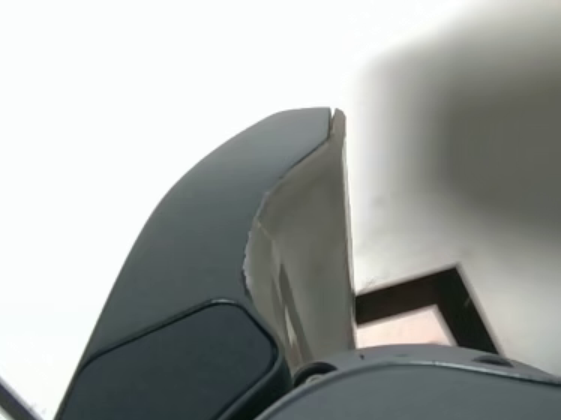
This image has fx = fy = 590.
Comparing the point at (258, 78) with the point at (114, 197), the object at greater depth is the point at (114, 197).
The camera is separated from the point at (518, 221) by 221 mm.
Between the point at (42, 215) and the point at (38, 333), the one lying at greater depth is the point at (38, 333).
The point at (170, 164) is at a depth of 245 mm.
